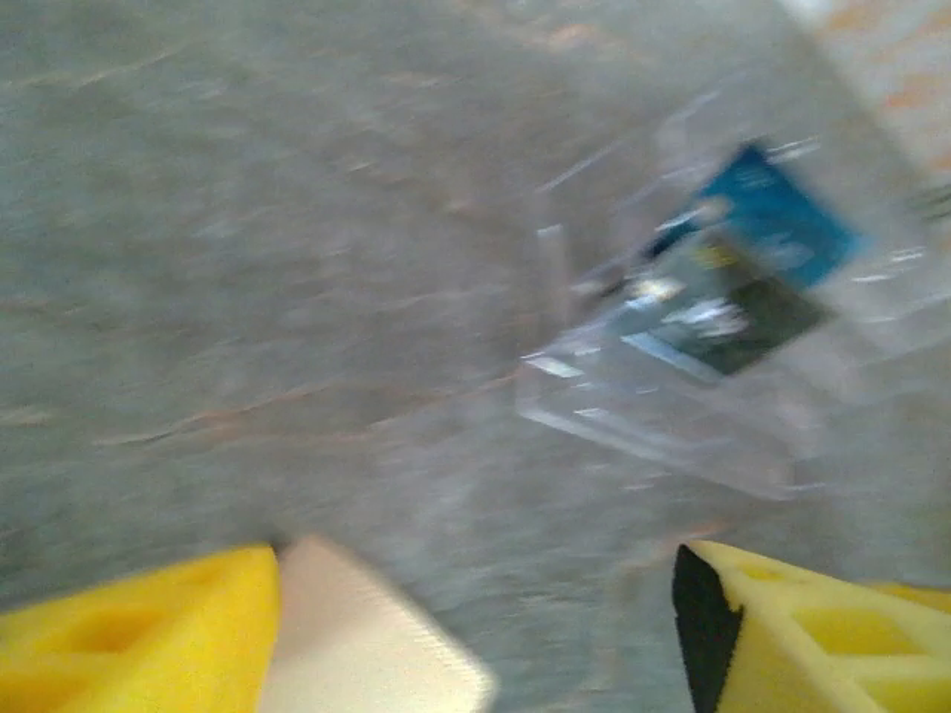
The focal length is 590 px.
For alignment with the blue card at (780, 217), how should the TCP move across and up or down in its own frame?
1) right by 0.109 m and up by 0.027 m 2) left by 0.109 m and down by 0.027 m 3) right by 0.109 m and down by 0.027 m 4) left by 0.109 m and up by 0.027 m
1)
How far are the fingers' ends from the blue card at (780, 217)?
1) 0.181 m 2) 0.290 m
1)
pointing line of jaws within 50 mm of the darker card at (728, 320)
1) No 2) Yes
1)
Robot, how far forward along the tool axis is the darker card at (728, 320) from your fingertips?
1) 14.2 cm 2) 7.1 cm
1)
